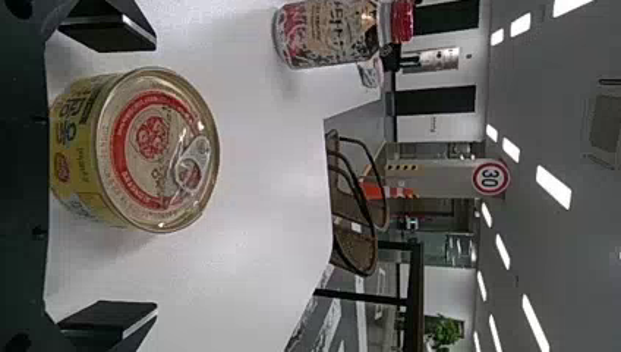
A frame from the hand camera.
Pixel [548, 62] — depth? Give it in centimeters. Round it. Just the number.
421
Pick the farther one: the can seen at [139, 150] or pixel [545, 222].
pixel [545, 222]
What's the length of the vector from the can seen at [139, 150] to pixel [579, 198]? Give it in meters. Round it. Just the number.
4.45
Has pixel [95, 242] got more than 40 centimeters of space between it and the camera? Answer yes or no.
no
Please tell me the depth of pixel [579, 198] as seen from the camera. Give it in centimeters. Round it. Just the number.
344
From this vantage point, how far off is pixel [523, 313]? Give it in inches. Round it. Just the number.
193
